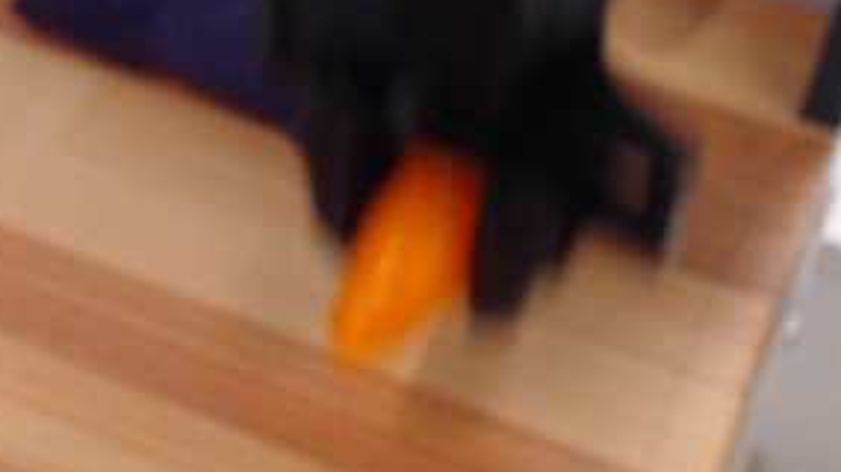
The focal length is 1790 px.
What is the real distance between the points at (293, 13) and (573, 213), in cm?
7.7
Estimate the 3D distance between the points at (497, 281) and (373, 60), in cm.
5.5
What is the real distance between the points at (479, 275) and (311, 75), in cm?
5.7
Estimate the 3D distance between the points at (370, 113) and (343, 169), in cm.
1.4
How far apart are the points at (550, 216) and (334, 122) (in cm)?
5.3
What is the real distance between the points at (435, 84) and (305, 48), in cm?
4.4
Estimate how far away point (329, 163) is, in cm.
40.3
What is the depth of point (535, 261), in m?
0.375
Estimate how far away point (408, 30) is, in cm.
36.7
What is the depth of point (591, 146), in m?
0.356
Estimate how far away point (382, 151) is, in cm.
41.3
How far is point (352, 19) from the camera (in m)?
0.385
